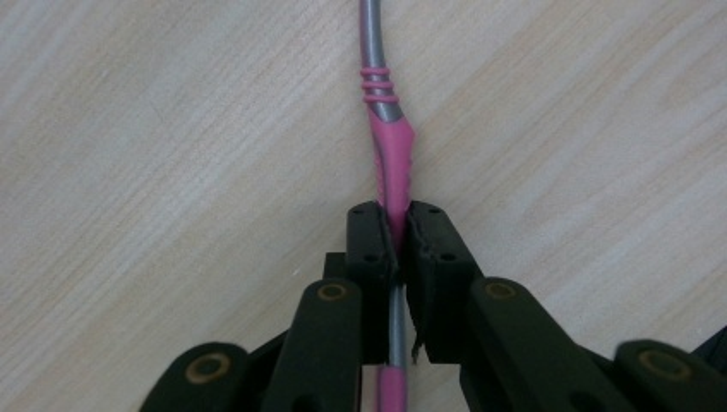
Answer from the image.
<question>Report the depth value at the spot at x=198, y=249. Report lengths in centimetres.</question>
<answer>about 11.3 centimetres</answer>
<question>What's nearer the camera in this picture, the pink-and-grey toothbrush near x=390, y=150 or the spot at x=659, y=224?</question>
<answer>the pink-and-grey toothbrush near x=390, y=150</answer>
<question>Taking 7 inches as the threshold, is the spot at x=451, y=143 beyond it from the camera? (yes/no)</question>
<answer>no</answer>
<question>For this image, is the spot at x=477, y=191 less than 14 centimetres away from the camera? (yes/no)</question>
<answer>yes</answer>
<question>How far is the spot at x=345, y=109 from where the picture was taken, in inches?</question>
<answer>about 4.2 inches</answer>
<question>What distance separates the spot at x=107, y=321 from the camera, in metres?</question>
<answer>about 0.117 metres</answer>
